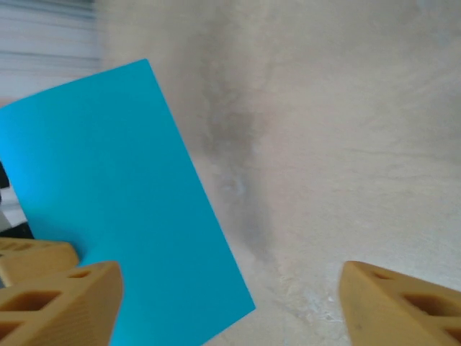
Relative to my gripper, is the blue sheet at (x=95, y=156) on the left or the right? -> left
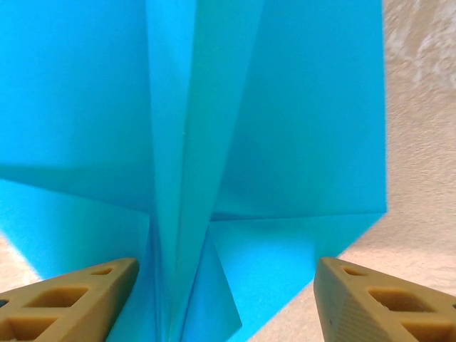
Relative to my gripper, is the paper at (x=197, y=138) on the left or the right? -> left
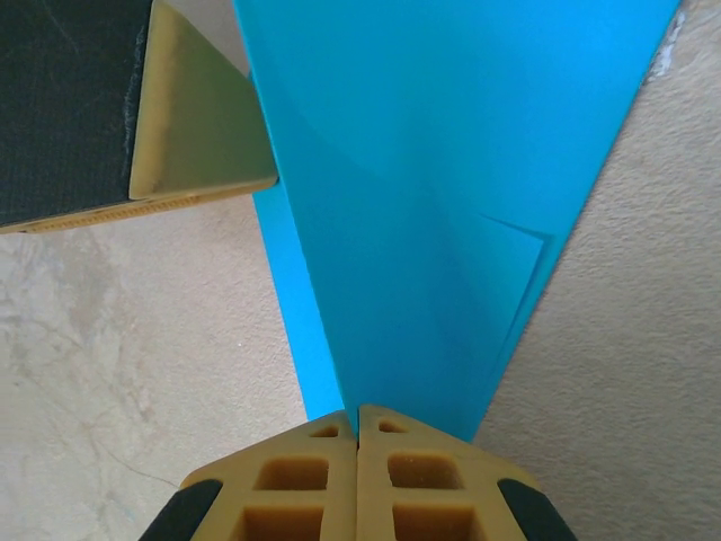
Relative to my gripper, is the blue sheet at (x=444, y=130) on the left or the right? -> right
